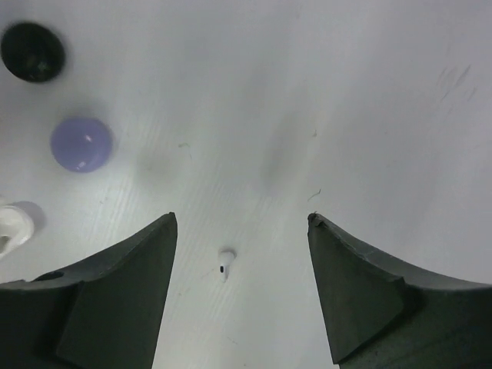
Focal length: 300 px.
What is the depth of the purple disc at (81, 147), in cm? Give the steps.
True span ≈ 4.8 cm
Edges: (81, 118), (81, 172)
Span in pixels = 172 − 118 = 54 px
Depth = focal length × true span ÷ span in pixels = 300 × 4.8 ÷ 54 = 26.7 cm
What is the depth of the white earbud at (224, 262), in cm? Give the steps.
True span ≈ 2.5 cm
Edges: (220, 274), (229, 249)
Span in pixels = √((229 − 220)² + (274 − 249)²) = 27 px
Depth = focal length × true span ÷ span in pixels = 300 × 2.5 ÷ 27 = 27.8 cm
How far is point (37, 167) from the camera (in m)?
0.278
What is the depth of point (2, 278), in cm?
29.4
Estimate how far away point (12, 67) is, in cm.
24.8
